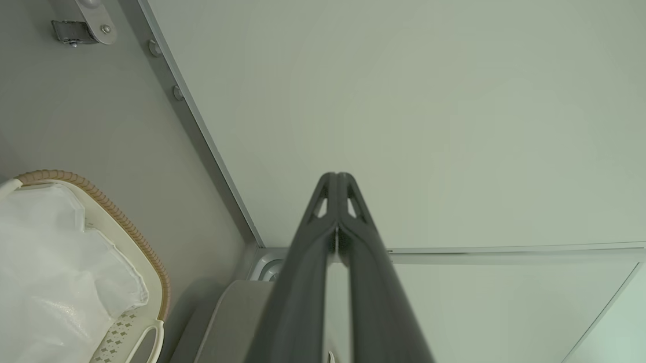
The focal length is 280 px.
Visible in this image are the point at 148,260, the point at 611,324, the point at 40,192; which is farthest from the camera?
the point at 611,324

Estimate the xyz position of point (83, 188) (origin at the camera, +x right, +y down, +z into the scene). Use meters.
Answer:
(-0.290, 0.008, 0.341)

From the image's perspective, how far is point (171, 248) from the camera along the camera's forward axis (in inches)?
25.89

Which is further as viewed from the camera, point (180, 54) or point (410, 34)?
point (180, 54)

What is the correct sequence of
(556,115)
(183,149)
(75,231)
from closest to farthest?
1. (75,231)
2. (556,115)
3. (183,149)

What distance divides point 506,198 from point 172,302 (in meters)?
0.815

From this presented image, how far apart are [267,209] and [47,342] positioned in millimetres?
516

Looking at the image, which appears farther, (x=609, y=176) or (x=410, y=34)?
(x=609, y=176)

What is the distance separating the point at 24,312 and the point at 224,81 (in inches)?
18.83

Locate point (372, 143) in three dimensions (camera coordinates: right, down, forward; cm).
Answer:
(11.4, -8.7, 63.5)

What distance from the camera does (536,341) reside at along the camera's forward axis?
3.402ft

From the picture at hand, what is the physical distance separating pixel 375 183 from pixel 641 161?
55.5 centimetres

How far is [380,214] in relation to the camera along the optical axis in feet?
2.516

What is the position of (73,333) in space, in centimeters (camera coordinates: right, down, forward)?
(-34.4, 21.1, 39.0)

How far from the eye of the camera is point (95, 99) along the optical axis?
49.5cm

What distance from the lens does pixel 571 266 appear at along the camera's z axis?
2.514ft

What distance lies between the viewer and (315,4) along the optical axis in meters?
0.474

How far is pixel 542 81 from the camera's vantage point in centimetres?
48.4

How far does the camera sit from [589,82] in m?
0.470

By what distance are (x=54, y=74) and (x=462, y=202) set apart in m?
0.852

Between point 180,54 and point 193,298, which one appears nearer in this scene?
point 180,54

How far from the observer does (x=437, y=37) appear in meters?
0.474

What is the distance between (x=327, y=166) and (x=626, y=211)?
71.8 centimetres
